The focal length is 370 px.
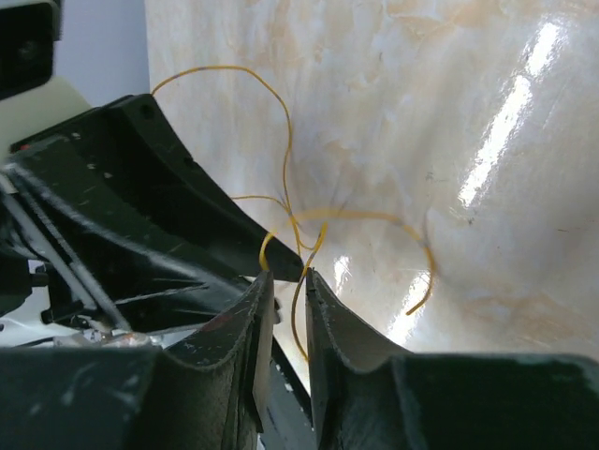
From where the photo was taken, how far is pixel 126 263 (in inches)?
6.72

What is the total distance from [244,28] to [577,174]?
8.74 inches

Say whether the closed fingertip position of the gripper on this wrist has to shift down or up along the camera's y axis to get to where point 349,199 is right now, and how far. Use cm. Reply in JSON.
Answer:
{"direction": "up", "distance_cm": 3.5}

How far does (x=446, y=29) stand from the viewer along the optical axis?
12.4 centimetres

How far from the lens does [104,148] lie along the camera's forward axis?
168 mm

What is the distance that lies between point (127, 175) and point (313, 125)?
0.323 ft

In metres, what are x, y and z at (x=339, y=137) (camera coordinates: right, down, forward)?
(0.020, -0.046, 0.184)

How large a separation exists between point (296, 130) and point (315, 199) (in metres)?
0.042

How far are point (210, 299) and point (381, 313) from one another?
0.274 ft

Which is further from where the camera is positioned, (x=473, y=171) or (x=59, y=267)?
(x=59, y=267)

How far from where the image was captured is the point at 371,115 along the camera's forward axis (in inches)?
6.38

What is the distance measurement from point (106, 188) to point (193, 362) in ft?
0.375

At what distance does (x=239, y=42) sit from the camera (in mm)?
259

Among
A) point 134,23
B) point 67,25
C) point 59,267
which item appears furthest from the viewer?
point 134,23

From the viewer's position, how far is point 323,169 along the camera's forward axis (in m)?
0.200

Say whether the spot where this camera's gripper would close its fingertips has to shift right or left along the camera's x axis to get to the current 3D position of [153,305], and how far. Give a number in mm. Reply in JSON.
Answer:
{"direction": "left", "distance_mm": 70}

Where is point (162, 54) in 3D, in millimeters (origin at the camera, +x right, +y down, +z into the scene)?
(-165, -209, 438)

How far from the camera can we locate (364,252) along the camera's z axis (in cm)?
18.4

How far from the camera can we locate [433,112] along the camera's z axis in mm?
135

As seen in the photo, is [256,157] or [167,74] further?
[167,74]

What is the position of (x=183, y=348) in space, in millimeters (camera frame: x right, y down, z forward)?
(-23, 24, 74)

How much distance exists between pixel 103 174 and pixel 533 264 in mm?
173

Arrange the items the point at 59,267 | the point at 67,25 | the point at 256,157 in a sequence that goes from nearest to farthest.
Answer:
1. the point at 59,267
2. the point at 256,157
3. the point at 67,25

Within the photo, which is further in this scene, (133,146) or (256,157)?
(256,157)

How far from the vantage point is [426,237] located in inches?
5.85

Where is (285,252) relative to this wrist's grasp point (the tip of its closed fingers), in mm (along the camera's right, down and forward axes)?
(-3, -8, 31)

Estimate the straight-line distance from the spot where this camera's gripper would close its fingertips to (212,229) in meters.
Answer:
0.058
